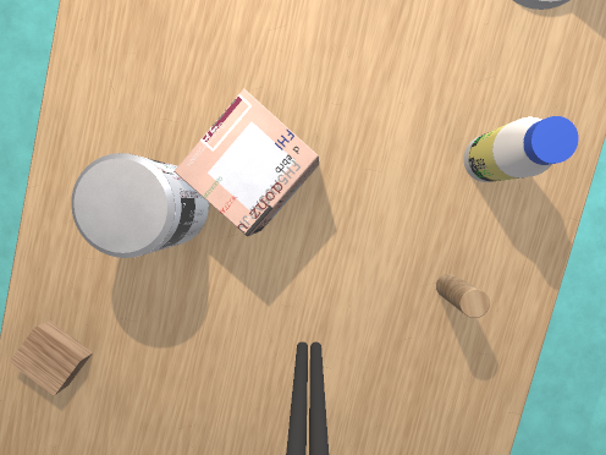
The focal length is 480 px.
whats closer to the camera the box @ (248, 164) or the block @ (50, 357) The box is closer.
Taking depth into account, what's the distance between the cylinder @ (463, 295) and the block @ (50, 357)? About 36.6 centimetres.
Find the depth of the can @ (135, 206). 34.2 centimetres, roughly.
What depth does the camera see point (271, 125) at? It's about 36.1 centimetres away.
